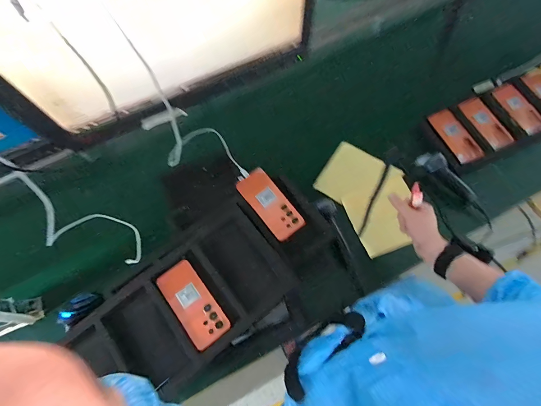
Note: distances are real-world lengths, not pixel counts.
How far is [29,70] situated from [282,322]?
22.82 inches

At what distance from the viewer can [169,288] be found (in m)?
0.61

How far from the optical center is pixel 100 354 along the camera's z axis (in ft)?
1.81

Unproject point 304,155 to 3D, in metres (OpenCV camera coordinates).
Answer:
(0.097, -0.137, 0.850)

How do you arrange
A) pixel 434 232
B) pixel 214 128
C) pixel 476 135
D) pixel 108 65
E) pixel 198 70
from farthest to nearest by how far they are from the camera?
pixel 476 135 > pixel 214 128 > pixel 434 232 > pixel 198 70 > pixel 108 65

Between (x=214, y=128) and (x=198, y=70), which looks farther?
(x=214, y=128)

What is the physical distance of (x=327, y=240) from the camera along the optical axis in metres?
0.73

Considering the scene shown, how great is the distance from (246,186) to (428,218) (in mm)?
394

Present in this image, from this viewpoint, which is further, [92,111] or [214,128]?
[214,128]

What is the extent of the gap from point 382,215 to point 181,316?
0.61 m

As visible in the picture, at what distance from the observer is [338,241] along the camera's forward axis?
2.410 ft

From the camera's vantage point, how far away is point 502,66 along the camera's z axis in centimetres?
94.2

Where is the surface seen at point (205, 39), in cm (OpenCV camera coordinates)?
(-8.9, -22.4, 40.4)

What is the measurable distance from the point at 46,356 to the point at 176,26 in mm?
397

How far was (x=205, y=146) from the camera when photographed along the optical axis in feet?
2.35

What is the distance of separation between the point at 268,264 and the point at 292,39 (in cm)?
43.5

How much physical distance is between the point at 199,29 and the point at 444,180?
0.71 metres

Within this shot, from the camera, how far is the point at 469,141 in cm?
87.7

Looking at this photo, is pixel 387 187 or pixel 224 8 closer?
pixel 224 8

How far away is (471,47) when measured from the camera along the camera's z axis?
97.1 centimetres

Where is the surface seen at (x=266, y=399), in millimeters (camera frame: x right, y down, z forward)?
(-10, 444, 668)

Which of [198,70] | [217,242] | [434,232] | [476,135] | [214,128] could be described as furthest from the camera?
[476,135]

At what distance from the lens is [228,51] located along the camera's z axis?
42.4cm
